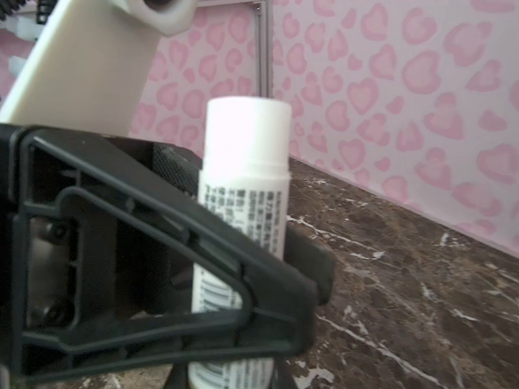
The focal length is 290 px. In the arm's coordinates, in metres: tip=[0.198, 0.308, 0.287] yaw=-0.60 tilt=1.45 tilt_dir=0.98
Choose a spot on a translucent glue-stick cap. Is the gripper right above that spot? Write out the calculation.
Translucent glue-stick cap: at (246, 123)
Spot straight below the gripper: (222, 346)
Error right in the image ≈ 0.013 m
Error up in the image ≈ 0.017 m
Image right, in the arm's axes = (cos(yaw), sin(yaw)) = (cos(-0.60), sin(-0.60)) = (0.825, -0.565)
Image up, in the arm's axes = (-sin(yaw), cos(yaw)) = (0.565, 0.825)
Move = error right * image right + error up * image up = 0.013 * (0.825, -0.565) + 0.017 * (0.565, 0.825) = (0.020, 0.007) m
New position = tip + move = (0.198, 0.308) + (0.020, 0.007) = (0.218, 0.315) m
Distance to move = sqrt(0.020^2 + 0.007^2) = 0.021 m
Lined up (within 0.02 m)? 0.021 >= 0.02, so no
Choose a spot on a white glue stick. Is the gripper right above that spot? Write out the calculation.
White glue stick: at (243, 177)
Spot straight below the gripper: (222, 346)
Error right in the image ≈ 0.011 m
Error up in the image ≈ 0.009 m
Image right, in the arm's axes = (cos(yaw), sin(yaw)) = (cos(-0.60), sin(-0.60)) = (0.825, -0.565)
Image up, in the arm's axes = (-sin(yaw), cos(yaw)) = (0.565, 0.825)
Move = error right * image right + error up * image up = 0.011 * (0.825, -0.565) + 0.009 * (0.565, 0.825) = (0.014, 0.001) m
New position = tip + move = (0.198, 0.308) + (0.014, 0.001) = (0.212, 0.309) m
Distance to move = sqrt(0.014^2 + 0.001^2) = 0.014 m
Lined up (within 0.02 m)? 0.014 < 0.02, so yes
